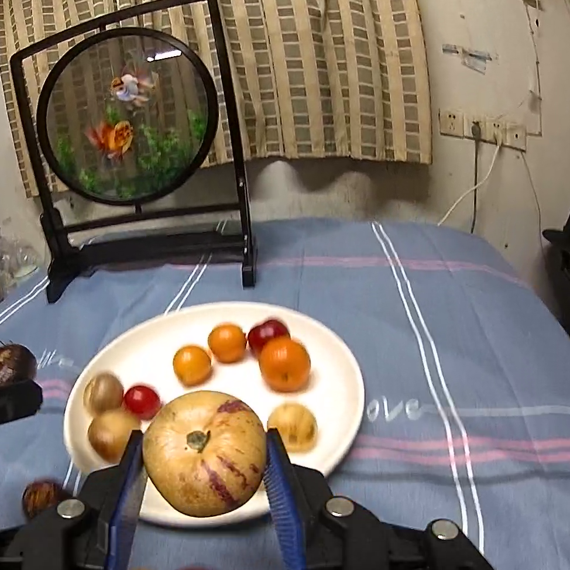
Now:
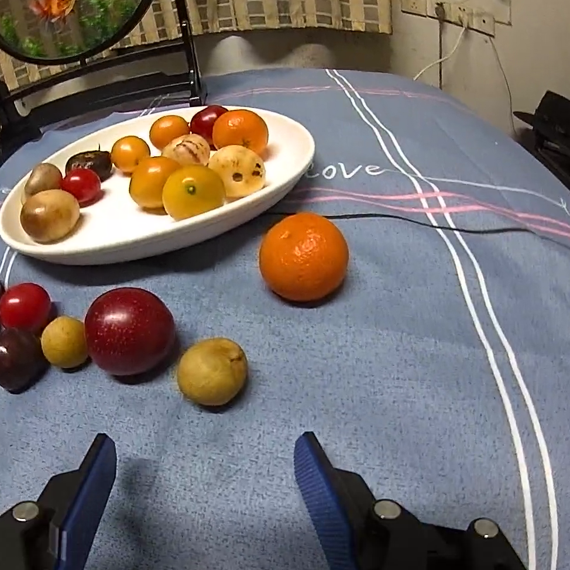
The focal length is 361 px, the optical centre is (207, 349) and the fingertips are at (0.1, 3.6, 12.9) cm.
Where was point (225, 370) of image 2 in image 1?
out of view
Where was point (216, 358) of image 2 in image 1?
out of view
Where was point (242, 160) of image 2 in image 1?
[299, 425]
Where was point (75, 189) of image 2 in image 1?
[137, 407]
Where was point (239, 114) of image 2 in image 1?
[291, 345]
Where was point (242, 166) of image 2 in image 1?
[298, 430]
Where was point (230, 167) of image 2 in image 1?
[288, 430]
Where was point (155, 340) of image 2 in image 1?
out of view
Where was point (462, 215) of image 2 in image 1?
[481, 464]
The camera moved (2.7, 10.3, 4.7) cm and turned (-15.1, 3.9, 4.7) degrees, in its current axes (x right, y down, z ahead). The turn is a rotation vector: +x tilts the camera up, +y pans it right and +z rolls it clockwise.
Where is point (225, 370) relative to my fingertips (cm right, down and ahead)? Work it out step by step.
Match in image 1: out of view, so can't triangulate
Depth ≈ 13.2 cm
Right of the camera = (x - centre x) * depth / focal length = (225 - 207) * 13.2 / 361 = 0.7 cm
Down from the camera = (y - centre y) * depth / focal length = (370 - 349) * 13.2 / 361 = 0.8 cm
From the fingertips = (right, down, depth) - fingertips = (0.7, 0.8, 13.2) - (0.1, 3.6, 12.9) = (0.6, -2.8, 0.3) cm
Is that point where the fingertips would close? no
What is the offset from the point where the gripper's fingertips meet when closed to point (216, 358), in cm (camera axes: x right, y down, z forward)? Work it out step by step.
Match in image 1: out of view, so can't triangulate
Depth ≈ 13.3 cm
Right of the camera = (x - centre x) * depth / focal length = (216 - 207) * 13.3 / 361 = 0.3 cm
Down from the camera = (y - centre y) * depth / focal length = (358 - 349) * 13.3 / 361 = 0.3 cm
From the fingertips = (right, down, depth) - fingertips = (0.3, 0.3, 13.3) - (0.1, 3.6, 12.9) = (0.2, -3.3, 0.4) cm
Is that point where the fingertips would close? no
